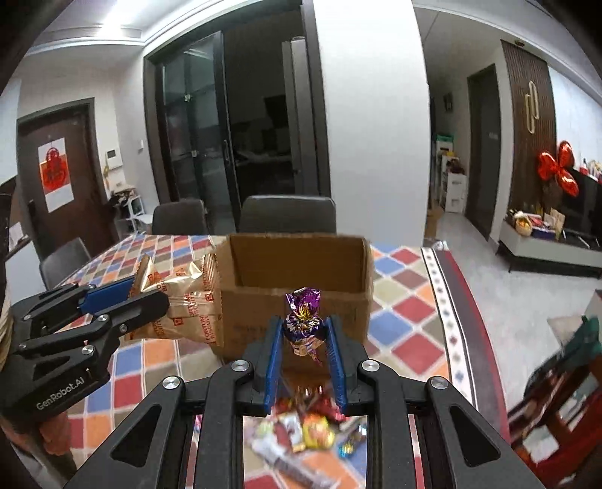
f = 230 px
the surface at column 436, row 100 further from lens than the surface at column 412, row 88
True or false?

True.

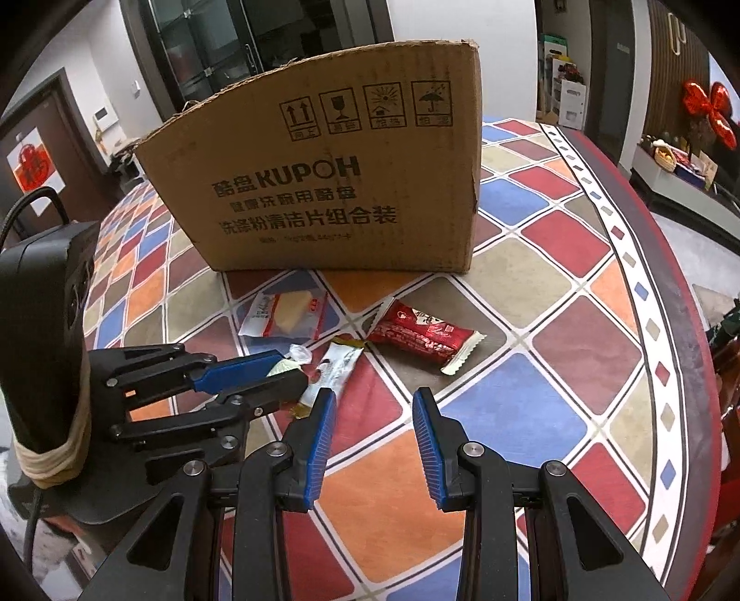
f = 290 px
the surface at column 342, row 287 further from lens than the surface at column 550, row 121
True or false?

False.

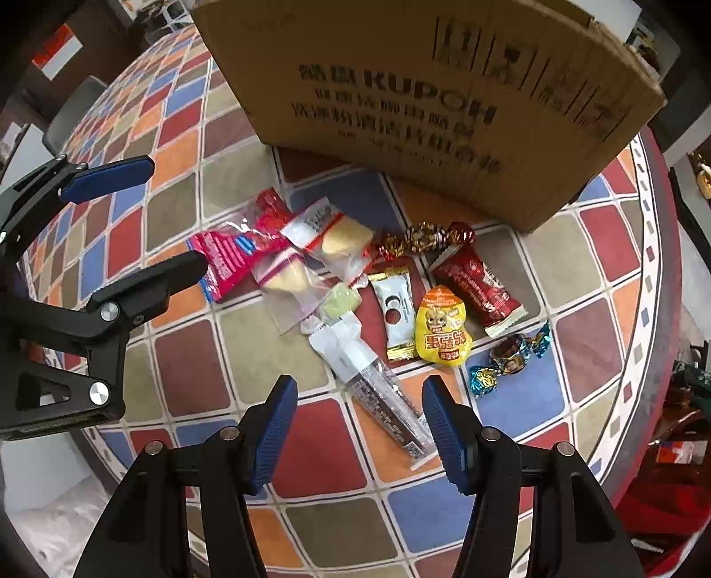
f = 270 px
the surface at column 390, row 386 further from lens than the surface at column 136, row 244
True or false?

False.

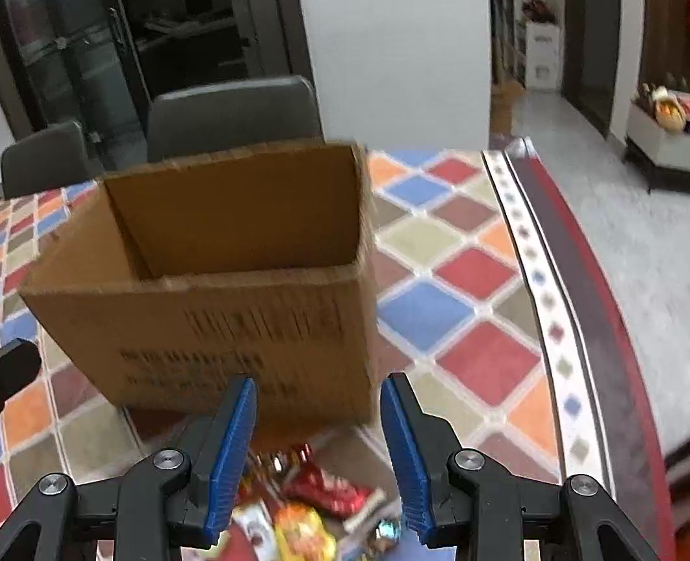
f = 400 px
the surface at column 562, row 512 further from lens than the surface at column 252, row 530
True or false?

False.

